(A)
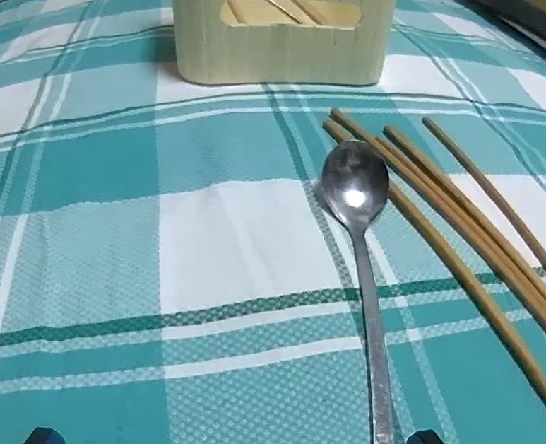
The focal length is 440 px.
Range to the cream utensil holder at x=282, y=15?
27.9 cm from the camera.
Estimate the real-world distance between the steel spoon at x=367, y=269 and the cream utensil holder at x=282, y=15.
roughly 19.0 cm
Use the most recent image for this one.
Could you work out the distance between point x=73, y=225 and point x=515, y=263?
Just about 22.2 cm.
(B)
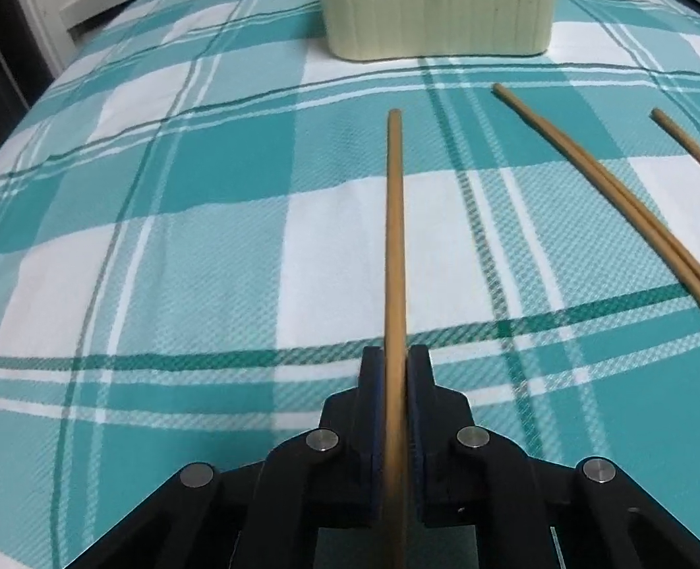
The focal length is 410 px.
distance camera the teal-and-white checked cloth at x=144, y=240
I'd estimate 17.7 cm.
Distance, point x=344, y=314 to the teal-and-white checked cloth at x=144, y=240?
10.8 cm or so.
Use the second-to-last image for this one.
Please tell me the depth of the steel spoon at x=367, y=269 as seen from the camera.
I'd say 18.9 cm.
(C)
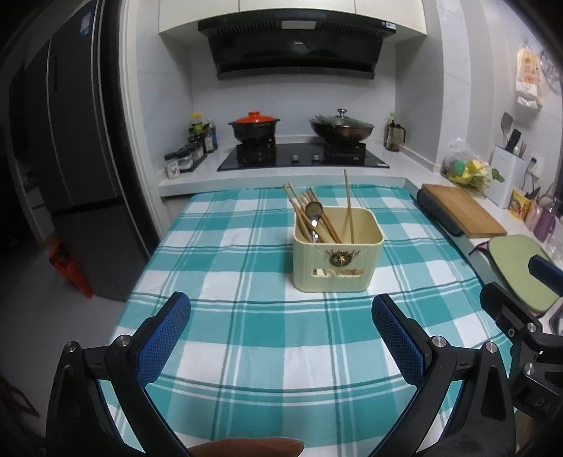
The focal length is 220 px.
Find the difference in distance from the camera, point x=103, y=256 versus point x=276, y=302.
Around 54.6 cm, I think.
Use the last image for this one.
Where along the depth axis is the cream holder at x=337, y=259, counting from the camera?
35.7 cm, roughly.
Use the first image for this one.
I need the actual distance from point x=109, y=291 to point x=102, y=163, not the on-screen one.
approx 9.5 cm
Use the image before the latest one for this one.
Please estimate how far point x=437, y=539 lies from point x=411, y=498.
Best guess: 1.5 cm.
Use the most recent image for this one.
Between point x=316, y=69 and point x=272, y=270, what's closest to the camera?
It's point x=272, y=270.
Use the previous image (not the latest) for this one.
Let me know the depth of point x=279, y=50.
Point x=279, y=50 sits about 26.7 cm away.
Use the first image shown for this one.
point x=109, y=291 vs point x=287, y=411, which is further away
It would be point x=109, y=291.
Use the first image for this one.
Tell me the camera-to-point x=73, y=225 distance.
It's 19.9 cm away.
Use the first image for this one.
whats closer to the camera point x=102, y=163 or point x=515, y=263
Point x=515, y=263, it seems.
